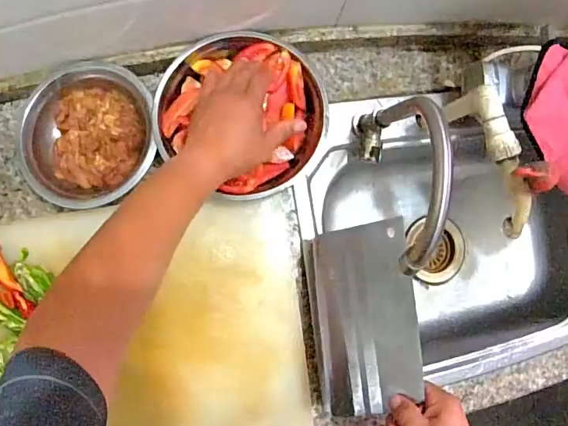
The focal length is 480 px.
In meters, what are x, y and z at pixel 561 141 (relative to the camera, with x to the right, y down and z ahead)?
(0.309, -0.078, 0.465)

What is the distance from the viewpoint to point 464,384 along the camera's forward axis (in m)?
0.616

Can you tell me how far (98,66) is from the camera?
21.46 inches

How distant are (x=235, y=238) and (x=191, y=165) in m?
0.157

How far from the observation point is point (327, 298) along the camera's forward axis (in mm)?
529

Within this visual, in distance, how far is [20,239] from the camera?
56.3 cm

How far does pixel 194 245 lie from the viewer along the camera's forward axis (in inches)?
22.57

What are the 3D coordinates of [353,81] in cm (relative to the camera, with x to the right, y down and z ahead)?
(9.7, -17.9, 63.8)

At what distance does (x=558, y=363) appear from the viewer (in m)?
0.638

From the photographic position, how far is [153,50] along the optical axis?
1.879ft

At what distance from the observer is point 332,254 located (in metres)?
0.539

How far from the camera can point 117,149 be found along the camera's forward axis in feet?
1.895

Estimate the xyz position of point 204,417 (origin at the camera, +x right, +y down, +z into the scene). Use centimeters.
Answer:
(-9.3, 25.0, 54.3)
